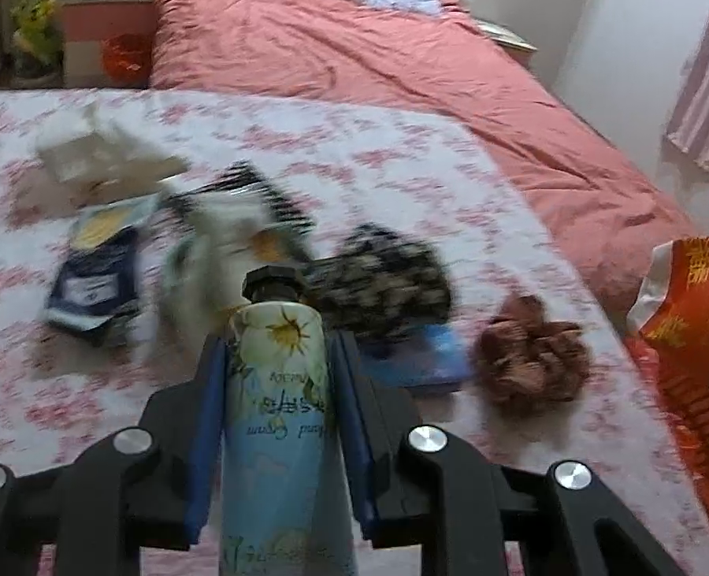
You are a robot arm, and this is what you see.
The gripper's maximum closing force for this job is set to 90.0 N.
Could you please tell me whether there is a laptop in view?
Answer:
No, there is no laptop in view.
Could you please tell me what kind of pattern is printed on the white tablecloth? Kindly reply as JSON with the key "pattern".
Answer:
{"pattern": "floral"}
distance the black-and-white patterned wrapper at (384,291) and the brown crumpled wad at (529,354)
(Unit: millimetres) A rough figure will do. Write numbers in words.
Answer:
One hundred twelve millimetres
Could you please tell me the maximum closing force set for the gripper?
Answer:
The maximum closing force is set to 90.0 N.
what is distance of the black-and-white patterned wrapper at (384,291) to the camera
(Unit: millimetres) A rough figure will do. Write numbers in words.
Answer:
Two hundred twenty-six millimetres
Between the dark blue packet at (96,291) and the spot at (313,113), what's the distance, in millimetres? A rough figure will do. Write numbers in words.
Answer:
Three hundred twenty millimetres
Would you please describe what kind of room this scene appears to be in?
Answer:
It appears to be a bedroom, with a bed visible in the background.
